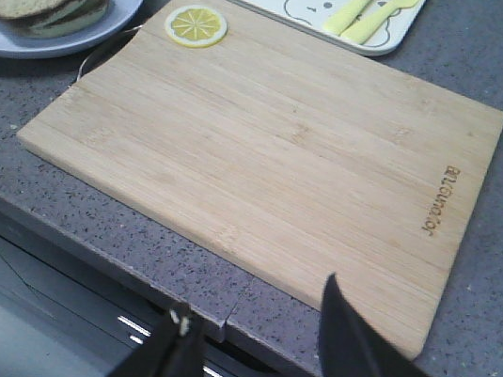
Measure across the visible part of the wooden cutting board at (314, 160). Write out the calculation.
Actual size ≈ 32.1 cm
Opposite edges: (115, 56), (461, 237)
Apparent size = √((461 − 115)² + (237 − 56)²) = 390 px
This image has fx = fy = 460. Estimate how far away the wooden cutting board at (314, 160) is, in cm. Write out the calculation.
Distance from the camera = focal length × actual size / apparent size = 460 × 32.1 / 390 = 37.9 cm
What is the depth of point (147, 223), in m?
0.342
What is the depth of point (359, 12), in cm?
47.9
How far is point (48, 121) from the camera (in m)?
0.370
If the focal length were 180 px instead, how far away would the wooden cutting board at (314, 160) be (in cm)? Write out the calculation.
Distance from the camera = focal length × actual size / apparent size = 180 × 32.1 / 390 = 14.8 cm
